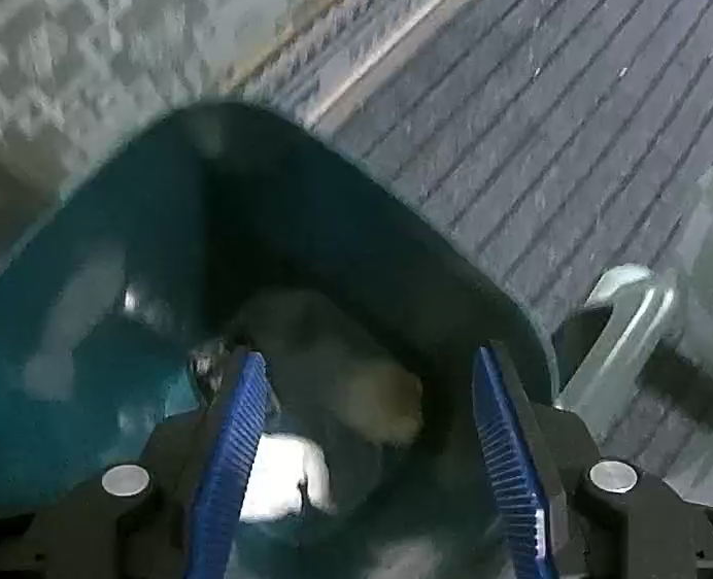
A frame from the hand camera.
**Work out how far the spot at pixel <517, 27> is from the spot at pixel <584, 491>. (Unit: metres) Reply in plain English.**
Straight-line distance, the spot at pixel <517, 27> to the spot at pixel <584, 491>: 0.593 m.

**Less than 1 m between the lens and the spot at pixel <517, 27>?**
yes

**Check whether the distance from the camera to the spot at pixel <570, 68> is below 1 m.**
yes

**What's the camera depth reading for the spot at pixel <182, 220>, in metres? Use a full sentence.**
The estimated depth of the spot at pixel <182, 220> from the camera is 0.349 m.

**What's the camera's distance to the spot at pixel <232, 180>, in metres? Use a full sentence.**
Judging by eye, the spot at pixel <232, 180> is 0.341 m from the camera.

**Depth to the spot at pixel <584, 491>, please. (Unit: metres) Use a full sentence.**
The camera sees the spot at pixel <584, 491> at a depth of 0.079 m.

